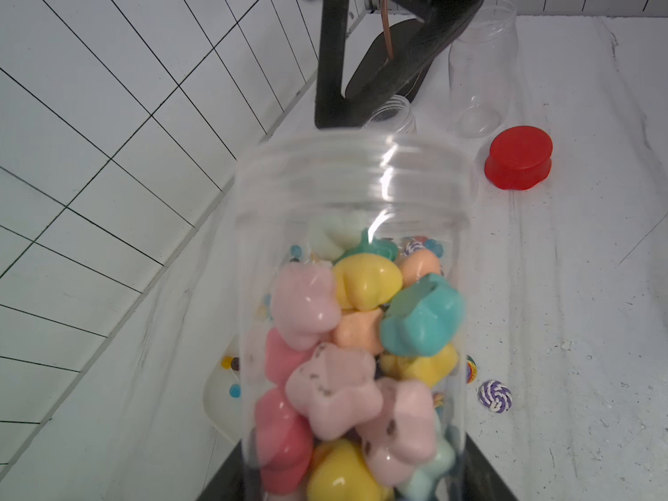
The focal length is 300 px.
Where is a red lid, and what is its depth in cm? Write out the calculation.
Pixel: (520, 150)
Edge pixels: (517, 189), (519, 126)
Apparent size = √((519 - 517)² + (189 - 126)²) = 63 px
Real size ≈ 6.8 cm
Depth = focal length × real size / apparent size = 300 × 6.8 / 63 = 32.4 cm
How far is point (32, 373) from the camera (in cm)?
41.1
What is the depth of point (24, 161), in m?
0.338
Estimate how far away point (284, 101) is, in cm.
57.8
